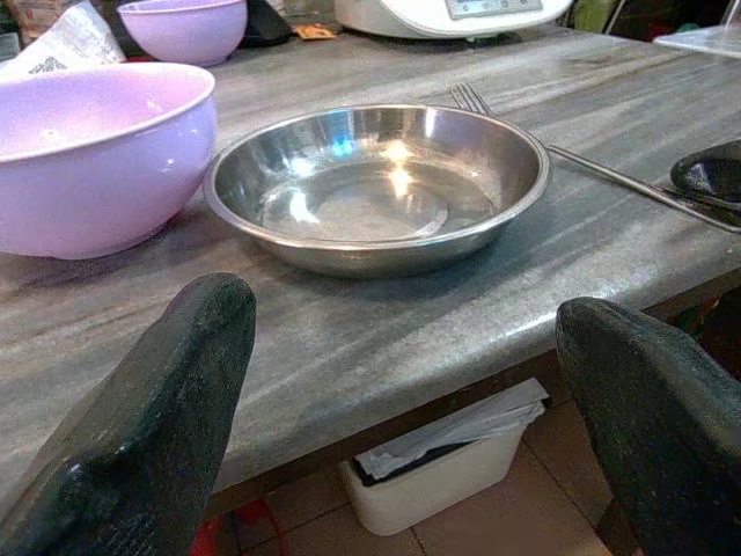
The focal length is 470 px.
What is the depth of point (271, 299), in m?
0.185
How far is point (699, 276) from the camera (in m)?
0.197
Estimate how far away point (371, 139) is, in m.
0.265
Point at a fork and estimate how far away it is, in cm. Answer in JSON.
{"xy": [467, 97], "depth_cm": 37.3}
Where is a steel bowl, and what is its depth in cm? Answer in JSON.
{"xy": [361, 191], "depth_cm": 24.5}
